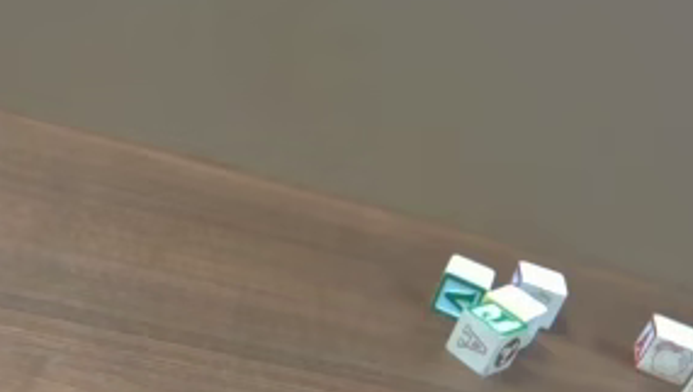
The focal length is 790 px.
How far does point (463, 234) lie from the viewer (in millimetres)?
644

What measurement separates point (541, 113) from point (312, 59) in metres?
0.174

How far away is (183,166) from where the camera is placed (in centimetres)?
59.6

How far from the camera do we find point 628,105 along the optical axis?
2.032 ft

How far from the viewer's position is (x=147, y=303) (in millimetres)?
423

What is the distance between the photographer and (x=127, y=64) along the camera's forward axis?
58.3cm

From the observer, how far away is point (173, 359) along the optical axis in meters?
0.387

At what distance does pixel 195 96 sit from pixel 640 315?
36.6 cm

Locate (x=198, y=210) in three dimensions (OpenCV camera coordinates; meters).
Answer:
(-0.103, 0.010, 0.538)

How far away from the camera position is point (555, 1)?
58.4 centimetres

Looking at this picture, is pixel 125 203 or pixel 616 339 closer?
pixel 125 203

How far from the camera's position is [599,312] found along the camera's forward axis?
23.28 inches

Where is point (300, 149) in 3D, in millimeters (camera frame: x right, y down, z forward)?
(-38, -35, 619)

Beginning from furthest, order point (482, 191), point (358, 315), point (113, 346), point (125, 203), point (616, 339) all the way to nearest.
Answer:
point (482, 191) → point (616, 339) → point (125, 203) → point (358, 315) → point (113, 346)

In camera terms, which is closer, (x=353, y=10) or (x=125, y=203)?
(x=125, y=203)

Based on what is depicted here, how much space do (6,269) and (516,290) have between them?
12.15 inches

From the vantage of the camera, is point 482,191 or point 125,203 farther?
point 482,191

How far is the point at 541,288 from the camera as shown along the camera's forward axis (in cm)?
52.9

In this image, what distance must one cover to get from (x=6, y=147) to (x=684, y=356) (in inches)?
18.53

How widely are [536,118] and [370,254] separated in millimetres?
167

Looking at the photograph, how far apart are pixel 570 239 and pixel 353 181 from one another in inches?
7.14

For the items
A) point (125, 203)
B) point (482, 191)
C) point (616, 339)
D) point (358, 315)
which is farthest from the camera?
point (482, 191)

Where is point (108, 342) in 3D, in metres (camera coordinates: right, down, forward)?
(-0.120, 0.073, 0.381)
